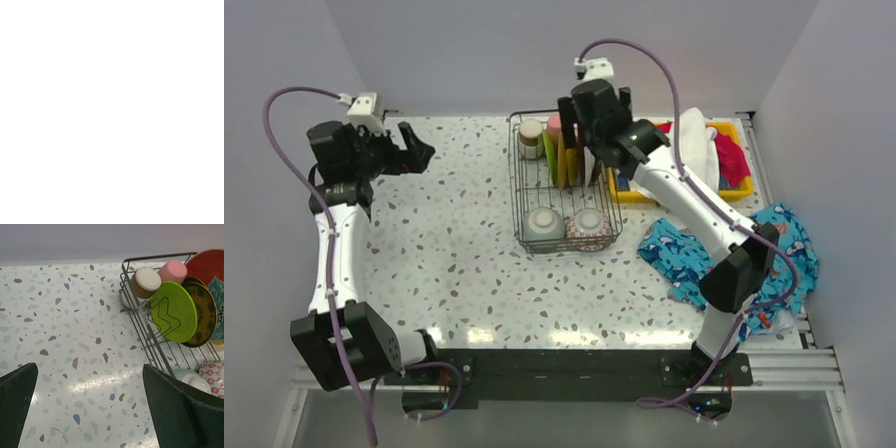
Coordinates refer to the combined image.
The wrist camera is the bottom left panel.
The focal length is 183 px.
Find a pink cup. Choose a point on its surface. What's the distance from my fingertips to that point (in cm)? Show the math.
Where the fingertips would meet: pixel (89, 367), depth ~ 14.8 cm
Pink cup: pixel (172, 270), depth ~ 42.0 cm
Ahead = object depth - fingertip depth = 42.0 - 14.8 = 27.2 cm
Right of the fingertips ~ 17.7 cm
Down from the fingertips ~ -17.9 cm
Distance = sqrt(ahead**2 + right**2 + down**2) = sqrt(27.2**2 + 17.7**2 + (-17.9)**2) = 37.1 cm
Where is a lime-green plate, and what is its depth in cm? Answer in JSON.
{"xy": [173, 311], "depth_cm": 43.1}
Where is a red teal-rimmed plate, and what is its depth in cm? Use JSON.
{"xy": [222, 285], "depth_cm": 40.5}
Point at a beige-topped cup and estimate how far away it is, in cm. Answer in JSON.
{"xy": [146, 281], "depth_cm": 41.0}
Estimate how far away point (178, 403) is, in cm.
8.5
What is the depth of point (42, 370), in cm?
39.3
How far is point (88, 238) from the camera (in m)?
0.497
